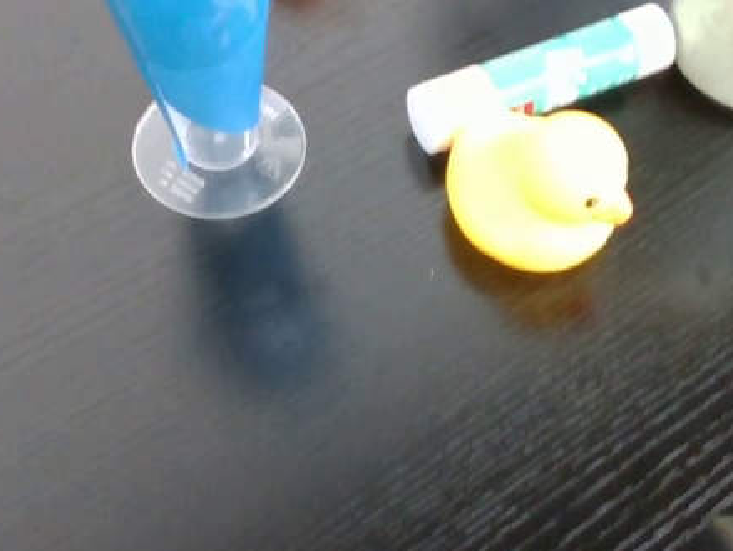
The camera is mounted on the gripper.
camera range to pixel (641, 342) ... 10.9 inches
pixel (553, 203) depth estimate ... 10.5 inches
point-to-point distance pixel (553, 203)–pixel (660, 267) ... 1.8 inches
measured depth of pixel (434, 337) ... 10.9 inches
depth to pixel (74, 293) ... 11.2 inches
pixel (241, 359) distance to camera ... 10.7 inches
